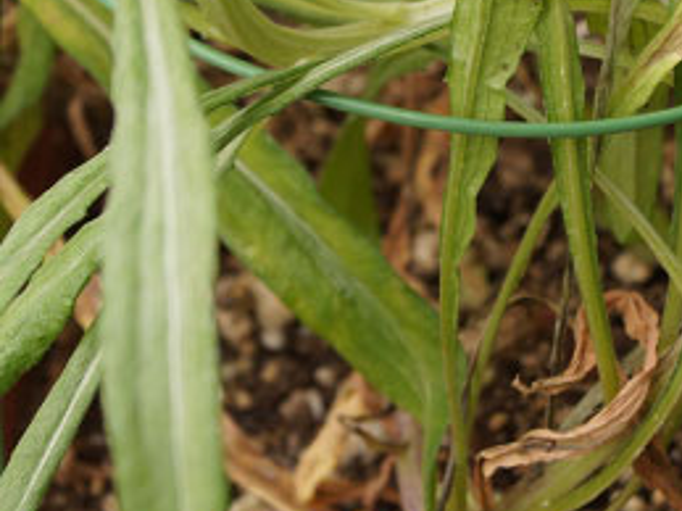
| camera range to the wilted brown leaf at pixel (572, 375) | 0.60 m |
